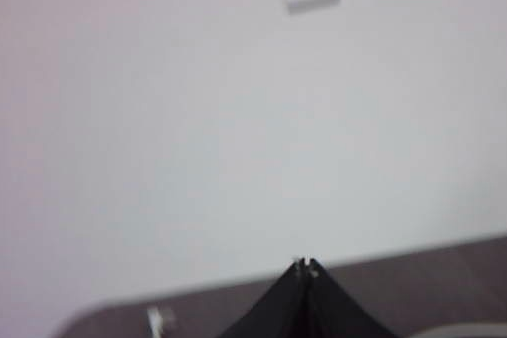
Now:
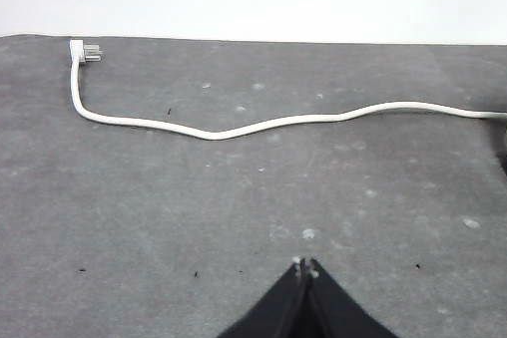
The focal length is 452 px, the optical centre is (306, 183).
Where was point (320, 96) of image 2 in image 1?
hidden
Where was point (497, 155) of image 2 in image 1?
out of view
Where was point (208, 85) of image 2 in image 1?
out of view
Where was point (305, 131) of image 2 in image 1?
out of view
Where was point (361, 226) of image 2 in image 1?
out of view
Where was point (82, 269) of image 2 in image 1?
out of view
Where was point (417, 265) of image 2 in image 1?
out of view
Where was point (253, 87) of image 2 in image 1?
hidden
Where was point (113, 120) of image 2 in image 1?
out of view
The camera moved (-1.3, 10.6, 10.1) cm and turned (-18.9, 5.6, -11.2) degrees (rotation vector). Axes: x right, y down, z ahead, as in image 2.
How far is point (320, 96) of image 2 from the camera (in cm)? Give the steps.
Match in image 1: hidden, so can't triangulate
Depth by eye ≈ 54.8 cm
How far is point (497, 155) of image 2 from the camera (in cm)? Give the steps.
Match in image 1: out of view, so can't triangulate
Depth by eye ≈ 43.7 cm
